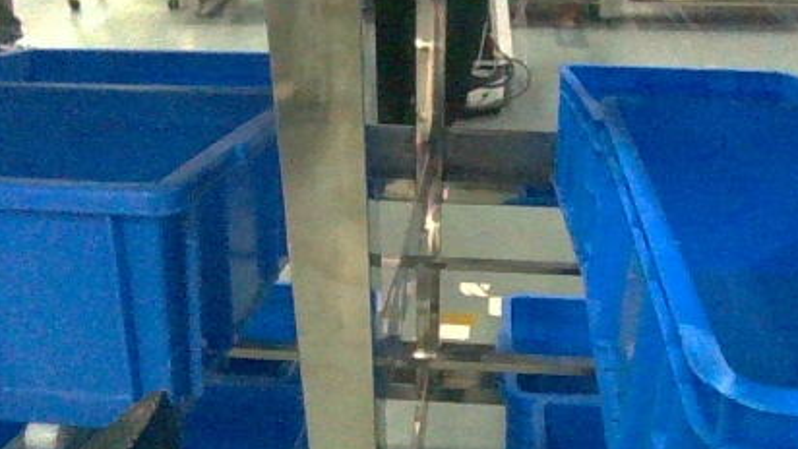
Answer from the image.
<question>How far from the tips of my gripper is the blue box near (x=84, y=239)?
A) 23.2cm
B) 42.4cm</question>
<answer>B)</answer>
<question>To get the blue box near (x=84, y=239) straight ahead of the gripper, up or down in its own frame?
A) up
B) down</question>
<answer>B)</answer>
